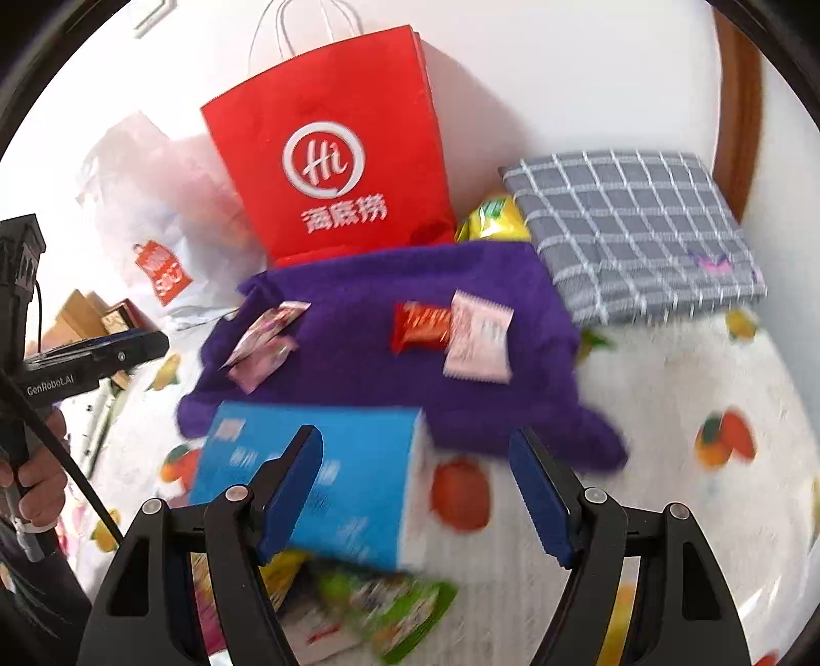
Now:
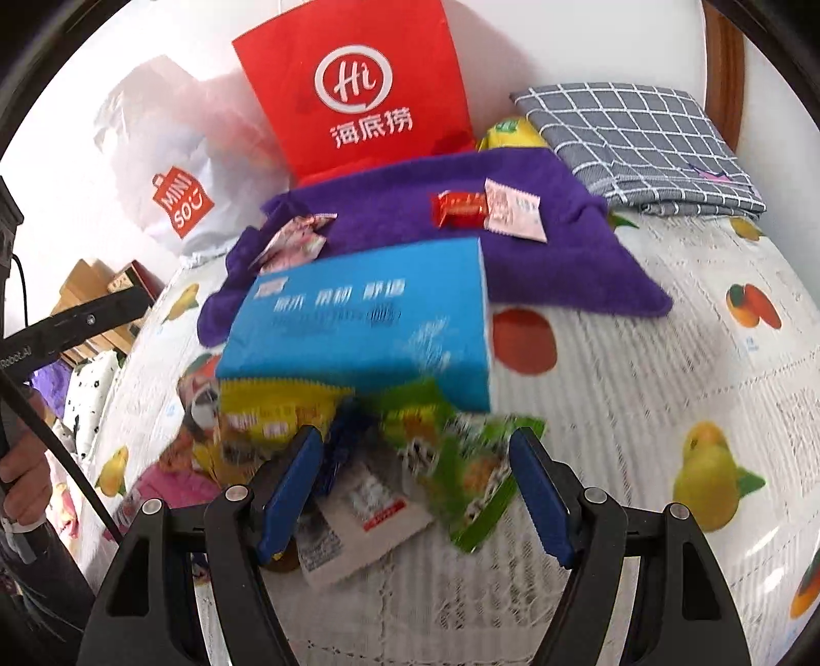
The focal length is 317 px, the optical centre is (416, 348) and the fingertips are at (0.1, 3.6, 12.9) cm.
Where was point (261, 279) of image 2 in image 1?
[224, 411]
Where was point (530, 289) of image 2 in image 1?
[477, 442]
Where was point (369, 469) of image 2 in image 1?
[312, 602]
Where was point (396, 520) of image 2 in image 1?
[333, 639]
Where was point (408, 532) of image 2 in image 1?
[342, 646]
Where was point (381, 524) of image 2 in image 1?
[322, 640]
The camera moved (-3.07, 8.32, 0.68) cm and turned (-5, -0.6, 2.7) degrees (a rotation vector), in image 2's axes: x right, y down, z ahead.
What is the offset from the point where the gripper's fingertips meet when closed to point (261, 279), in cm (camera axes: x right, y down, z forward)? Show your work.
In image 1: (224, 411)
Lens distortion: too large to triangulate
Estimated depth ~ 19.6 cm
Right of the camera ~ -10.7 cm
Down from the camera ~ -4.8 cm
Offset = (right, down, depth) - fingertips = (-10.7, -4.8, 19.6) - (0.1, 3.6, 12.9) = (-10.8, -8.4, 6.7) cm
Between the fingers? no
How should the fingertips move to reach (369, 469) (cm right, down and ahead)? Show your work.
In image 1: (312, 602)
Lens distortion: too large to triangulate
Estimated depth ~ 14.4 cm
Right of the camera ~ -2.3 cm
Down from the camera ~ 5.8 cm
Offset = (right, down, depth) - fingertips = (-2.3, 5.8, 14.4) - (0.1, 3.6, 12.9) = (-2.4, 2.2, 1.5) cm
Between the fingers? no
